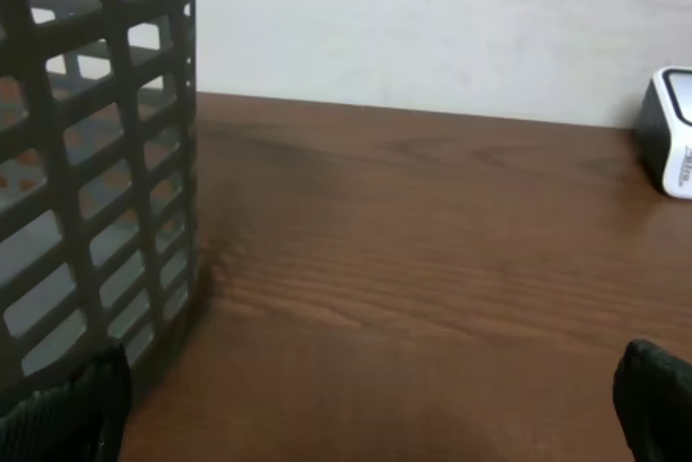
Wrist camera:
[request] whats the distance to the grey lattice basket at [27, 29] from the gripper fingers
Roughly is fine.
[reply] about 0.13 m
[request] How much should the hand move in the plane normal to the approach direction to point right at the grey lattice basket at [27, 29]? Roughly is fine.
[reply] left 0.09 m, up 0.05 m
